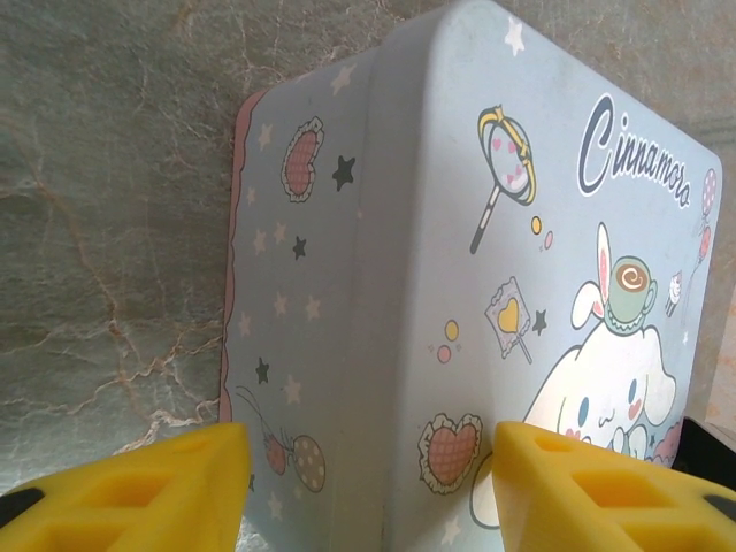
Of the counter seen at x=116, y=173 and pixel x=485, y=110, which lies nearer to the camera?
pixel x=485, y=110
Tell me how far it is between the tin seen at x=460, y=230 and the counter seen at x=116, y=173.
8.3 cm
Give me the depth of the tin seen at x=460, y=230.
7.7 cm
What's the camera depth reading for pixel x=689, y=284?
16.1 cm
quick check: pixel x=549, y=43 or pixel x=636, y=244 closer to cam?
pixel x=549, y=43
